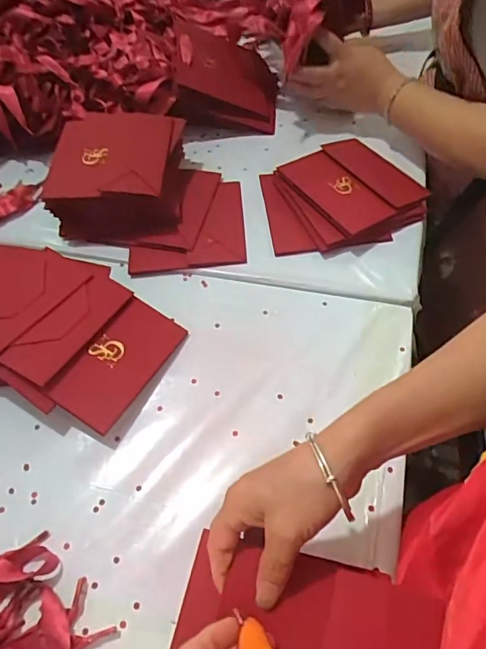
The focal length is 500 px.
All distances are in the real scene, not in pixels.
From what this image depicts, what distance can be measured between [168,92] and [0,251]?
315mm

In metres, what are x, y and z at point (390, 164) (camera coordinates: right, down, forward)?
(0.190, -0.205, 0.637)

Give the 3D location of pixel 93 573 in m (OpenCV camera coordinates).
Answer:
(-0.123, 0.206, 0.409)

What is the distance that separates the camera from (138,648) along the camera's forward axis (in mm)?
376

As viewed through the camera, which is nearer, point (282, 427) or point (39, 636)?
point (39, 636)

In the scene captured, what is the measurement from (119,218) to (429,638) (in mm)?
510

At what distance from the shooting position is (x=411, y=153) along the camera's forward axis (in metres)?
0.66

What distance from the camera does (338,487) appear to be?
11.53 inches

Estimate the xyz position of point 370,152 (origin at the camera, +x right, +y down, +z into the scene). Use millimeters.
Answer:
(168, -226, 653)

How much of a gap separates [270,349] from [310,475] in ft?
0.75

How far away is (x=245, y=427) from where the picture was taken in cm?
47.3

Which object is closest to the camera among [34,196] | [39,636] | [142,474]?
[39,636]

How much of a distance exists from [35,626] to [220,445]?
0.20 metres

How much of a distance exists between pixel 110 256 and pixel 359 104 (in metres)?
0.41

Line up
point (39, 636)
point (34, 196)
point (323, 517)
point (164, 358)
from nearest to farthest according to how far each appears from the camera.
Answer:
point (323, 517)
point (39, 636)
point (164, 358)
point (34, 196)

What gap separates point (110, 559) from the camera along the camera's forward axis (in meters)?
0.41

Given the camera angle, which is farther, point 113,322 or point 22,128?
point 22,128

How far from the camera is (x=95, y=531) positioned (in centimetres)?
42.8

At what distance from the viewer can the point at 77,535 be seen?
426mm

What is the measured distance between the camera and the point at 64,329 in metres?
0.49

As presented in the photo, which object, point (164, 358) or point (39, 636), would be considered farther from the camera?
point (164, 358)

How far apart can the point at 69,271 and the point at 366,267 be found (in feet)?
1.08

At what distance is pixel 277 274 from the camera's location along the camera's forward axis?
1.860 ft
